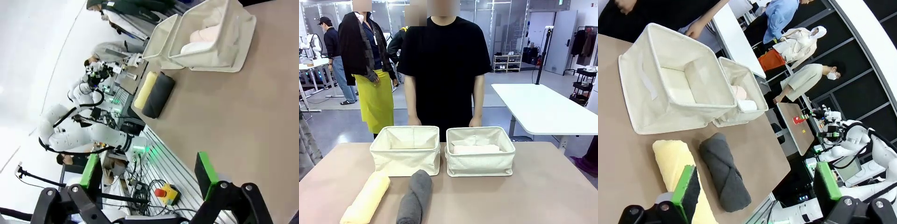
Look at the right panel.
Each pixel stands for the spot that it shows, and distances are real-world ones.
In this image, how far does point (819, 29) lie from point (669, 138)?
2.976m

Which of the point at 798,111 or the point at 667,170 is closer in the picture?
the point at 667,170

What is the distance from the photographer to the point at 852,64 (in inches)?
156.13

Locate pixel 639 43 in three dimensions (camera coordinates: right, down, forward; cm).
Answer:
(-24.8, -15.5, 42.3)

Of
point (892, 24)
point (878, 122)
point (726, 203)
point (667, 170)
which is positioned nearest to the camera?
point (667, 170)

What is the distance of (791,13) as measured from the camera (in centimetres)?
201.3

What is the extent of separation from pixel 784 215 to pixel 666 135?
759 mm

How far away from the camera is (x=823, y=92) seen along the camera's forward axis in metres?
4.339

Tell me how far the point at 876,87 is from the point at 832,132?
3.547 metres

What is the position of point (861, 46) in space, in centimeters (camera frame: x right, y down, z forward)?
(233.7, -134.8, 376.8)

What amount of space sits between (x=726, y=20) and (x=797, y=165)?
1.483m

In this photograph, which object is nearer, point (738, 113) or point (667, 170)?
point (667, 170)

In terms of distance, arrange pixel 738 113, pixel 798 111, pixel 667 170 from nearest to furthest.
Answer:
1. pixel 667 170
2. pixel 738 113
3. pixel 798 111

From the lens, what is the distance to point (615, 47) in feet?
1.476

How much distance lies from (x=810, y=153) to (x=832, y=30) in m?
3.102

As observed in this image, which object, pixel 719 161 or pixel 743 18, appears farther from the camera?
pixel 743 18

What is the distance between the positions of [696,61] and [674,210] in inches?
24.10

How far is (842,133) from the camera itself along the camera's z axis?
3.504 ft

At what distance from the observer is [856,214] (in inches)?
3.31

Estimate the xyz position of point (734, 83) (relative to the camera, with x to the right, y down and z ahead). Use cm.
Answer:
(-6.1, -13.1, 95.9)

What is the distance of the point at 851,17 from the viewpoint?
358.1cm

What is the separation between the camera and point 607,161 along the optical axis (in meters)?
0.321

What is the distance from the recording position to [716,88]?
25.24 inches
